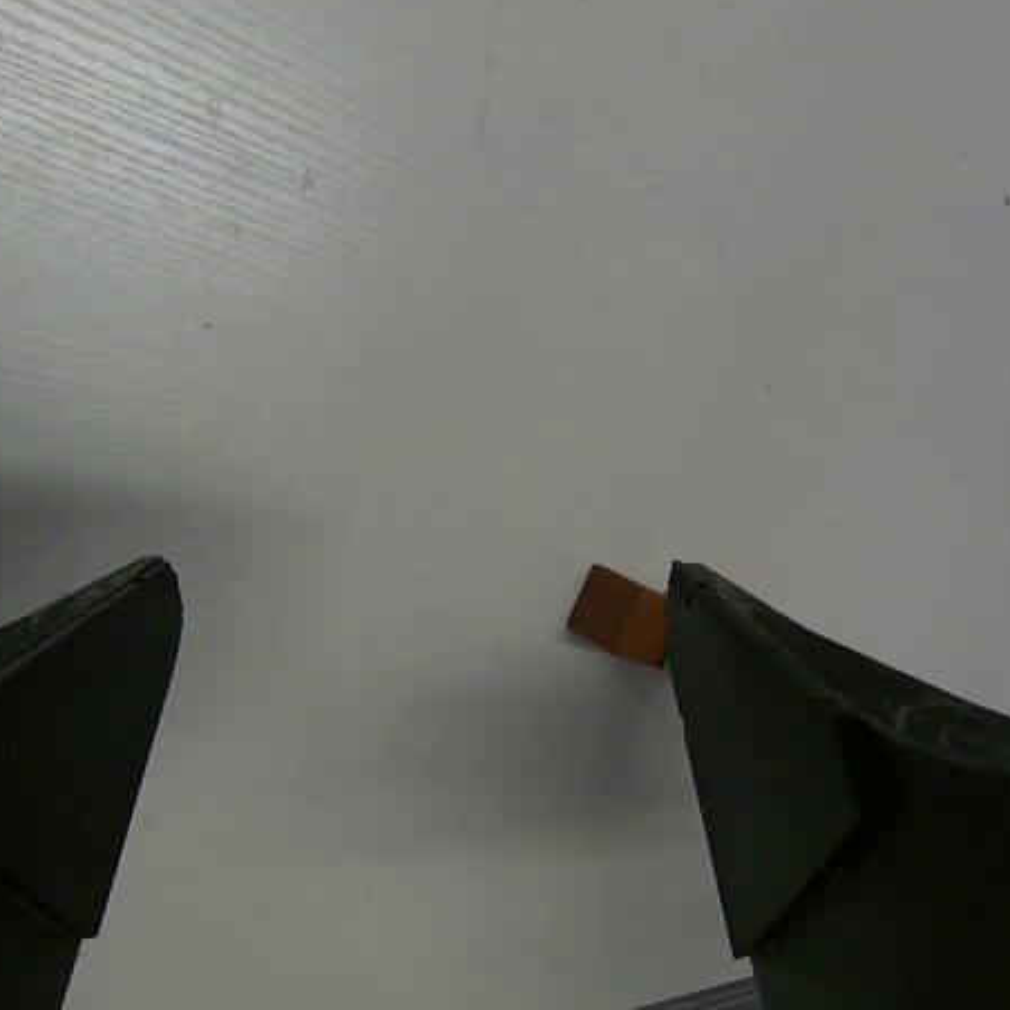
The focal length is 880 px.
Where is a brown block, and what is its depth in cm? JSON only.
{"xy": [617, 613], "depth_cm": 35.3}
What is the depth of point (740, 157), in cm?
35.3
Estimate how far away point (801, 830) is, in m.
0.092
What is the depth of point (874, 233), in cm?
41.5
